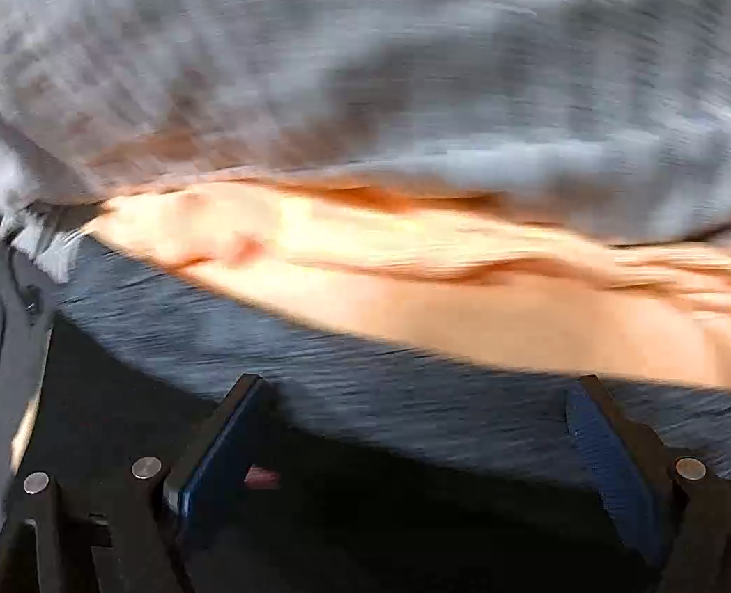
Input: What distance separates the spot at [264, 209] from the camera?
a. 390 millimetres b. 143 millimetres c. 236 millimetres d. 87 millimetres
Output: b.
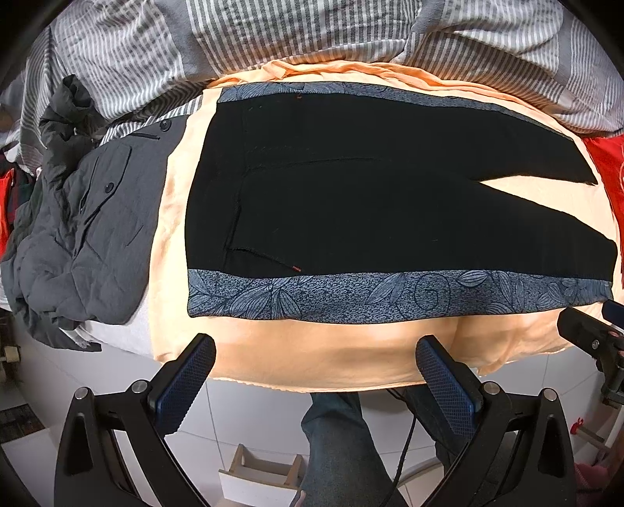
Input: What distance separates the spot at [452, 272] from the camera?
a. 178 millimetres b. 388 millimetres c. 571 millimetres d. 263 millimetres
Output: d.
